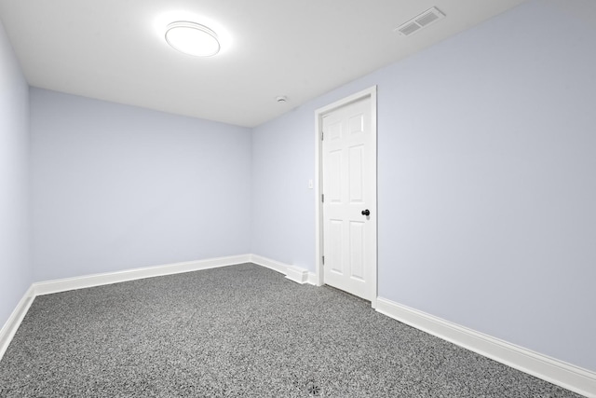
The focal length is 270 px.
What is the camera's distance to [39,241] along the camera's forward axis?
10.8 feet

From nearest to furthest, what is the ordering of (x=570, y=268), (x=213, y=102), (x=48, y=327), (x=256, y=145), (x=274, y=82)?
(x=570, y=268)
(x=48, y=327)
(x=274, y=82)
(x=213, y=102)
(x=256, y=145)

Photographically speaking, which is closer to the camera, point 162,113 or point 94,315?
point 94,315

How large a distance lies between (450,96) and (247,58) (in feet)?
6.07

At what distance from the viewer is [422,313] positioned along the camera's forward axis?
2377mm

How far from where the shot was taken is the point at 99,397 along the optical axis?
149 centimetres

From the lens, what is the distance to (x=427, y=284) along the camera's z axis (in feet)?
7.78

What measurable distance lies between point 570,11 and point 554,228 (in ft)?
4.38

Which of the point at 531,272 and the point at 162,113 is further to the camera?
the point at 162,113

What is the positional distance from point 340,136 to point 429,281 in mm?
1862

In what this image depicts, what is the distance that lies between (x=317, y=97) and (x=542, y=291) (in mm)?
2975

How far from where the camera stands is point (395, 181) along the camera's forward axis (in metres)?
2.64

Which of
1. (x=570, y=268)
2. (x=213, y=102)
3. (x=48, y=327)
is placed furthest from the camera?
(x=213, y=102)

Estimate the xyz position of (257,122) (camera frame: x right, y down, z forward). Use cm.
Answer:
(-70, -133, 474)

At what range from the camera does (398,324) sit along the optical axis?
243 cm

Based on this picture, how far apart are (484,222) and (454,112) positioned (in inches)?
35.6

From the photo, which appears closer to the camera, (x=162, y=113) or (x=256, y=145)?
(x=162, y=113)

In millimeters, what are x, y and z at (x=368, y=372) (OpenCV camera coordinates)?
(447, 1101, 1732)

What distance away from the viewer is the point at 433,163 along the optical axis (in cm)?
236

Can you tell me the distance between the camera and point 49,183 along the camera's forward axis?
3.34 metres

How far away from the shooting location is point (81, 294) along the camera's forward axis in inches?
127

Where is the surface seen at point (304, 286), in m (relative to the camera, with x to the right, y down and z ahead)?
(0.09, 1.13, 3.52)

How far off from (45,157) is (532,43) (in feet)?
16.1
